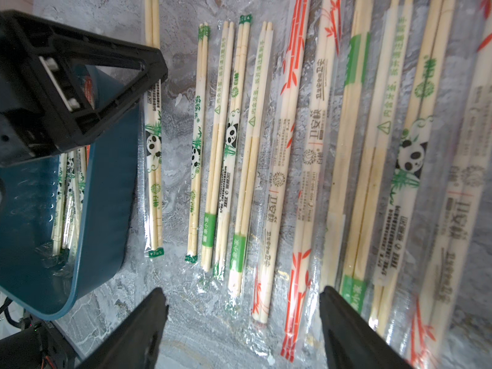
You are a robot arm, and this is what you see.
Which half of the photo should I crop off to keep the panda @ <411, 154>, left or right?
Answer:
left
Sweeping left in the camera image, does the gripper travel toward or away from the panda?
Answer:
away from
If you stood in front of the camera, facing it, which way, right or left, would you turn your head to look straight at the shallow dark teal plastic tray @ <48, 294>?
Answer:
right
